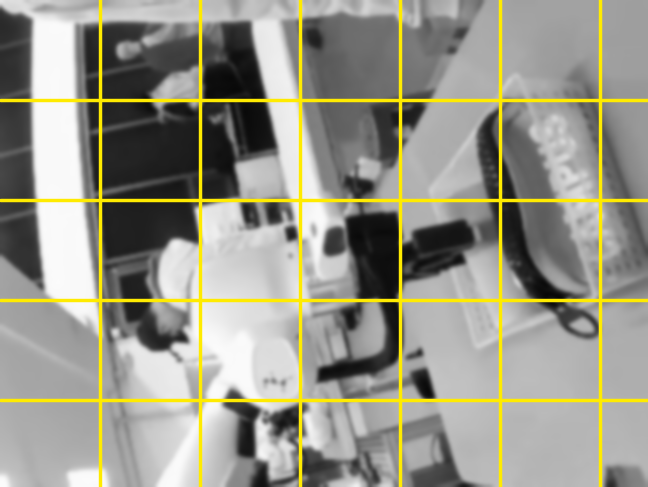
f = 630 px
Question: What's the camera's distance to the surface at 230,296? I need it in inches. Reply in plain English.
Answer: I'd estimate 25.9 inches.

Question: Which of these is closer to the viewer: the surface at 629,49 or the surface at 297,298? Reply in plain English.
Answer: It's the surface at 629,49.

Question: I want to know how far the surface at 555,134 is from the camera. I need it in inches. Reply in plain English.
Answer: 19.0 inches.

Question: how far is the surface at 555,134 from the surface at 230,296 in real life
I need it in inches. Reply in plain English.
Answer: Close to 14.3 inches.

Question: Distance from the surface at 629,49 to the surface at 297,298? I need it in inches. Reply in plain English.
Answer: Around 16.0 inches, point to point.

